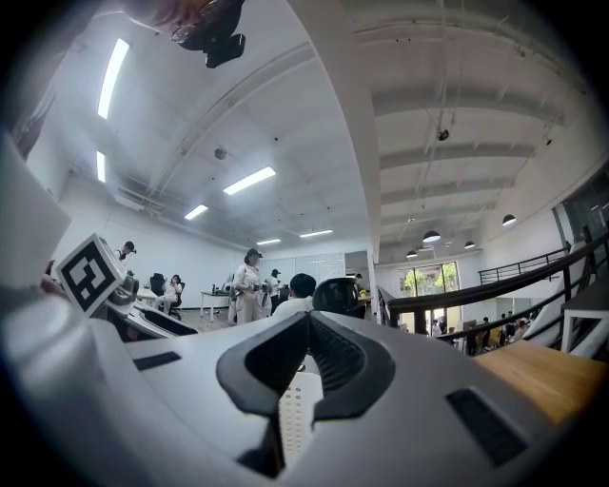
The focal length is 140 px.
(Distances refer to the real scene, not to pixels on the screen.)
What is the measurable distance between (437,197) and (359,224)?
9.687 feet

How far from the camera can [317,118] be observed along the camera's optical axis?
1958 millimetres

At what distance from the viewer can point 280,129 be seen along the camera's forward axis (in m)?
2.135

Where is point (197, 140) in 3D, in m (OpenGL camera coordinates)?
(-1.973, 1.782, -1.847)

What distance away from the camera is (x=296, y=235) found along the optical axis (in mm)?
6282

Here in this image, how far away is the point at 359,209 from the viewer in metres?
4.899

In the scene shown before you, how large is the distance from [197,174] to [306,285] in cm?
388.6

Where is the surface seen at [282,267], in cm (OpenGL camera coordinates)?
(-112.6, -113.8, -591.8)

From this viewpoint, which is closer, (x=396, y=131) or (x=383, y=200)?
(x=396, y=131)

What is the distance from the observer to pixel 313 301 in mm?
692

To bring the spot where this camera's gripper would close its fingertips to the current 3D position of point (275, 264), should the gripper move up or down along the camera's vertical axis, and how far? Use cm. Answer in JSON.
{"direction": "down", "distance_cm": 99.1}

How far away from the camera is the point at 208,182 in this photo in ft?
10.518

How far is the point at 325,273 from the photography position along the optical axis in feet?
17.641

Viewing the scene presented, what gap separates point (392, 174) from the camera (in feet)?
10.578

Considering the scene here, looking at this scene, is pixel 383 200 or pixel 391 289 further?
pixel 391 289

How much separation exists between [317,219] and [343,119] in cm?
385.6

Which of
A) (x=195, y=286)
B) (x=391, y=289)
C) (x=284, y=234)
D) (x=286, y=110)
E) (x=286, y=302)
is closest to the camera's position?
(x=286, y=302)

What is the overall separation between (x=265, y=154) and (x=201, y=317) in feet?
15.202

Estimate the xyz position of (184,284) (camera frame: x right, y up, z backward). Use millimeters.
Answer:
(-3657, -1295, -3330)

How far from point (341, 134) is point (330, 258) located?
4160mm

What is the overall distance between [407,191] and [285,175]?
12.138 feet

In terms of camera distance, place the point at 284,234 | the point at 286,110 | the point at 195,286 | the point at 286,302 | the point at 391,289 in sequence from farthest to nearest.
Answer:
the point at 284,234
the point at 391,289
the point at 195,286
the point at 286,110
the point at 286,302

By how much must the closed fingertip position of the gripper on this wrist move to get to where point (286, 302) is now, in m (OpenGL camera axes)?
(-0.140, -0.364, -0.803)

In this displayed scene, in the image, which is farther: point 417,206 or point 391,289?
point 391,289

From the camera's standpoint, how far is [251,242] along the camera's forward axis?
6.207m

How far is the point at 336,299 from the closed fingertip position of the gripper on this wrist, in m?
0.670

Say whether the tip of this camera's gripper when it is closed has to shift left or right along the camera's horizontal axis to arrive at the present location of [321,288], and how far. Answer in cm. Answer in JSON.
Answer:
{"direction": "right", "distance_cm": 7.0}
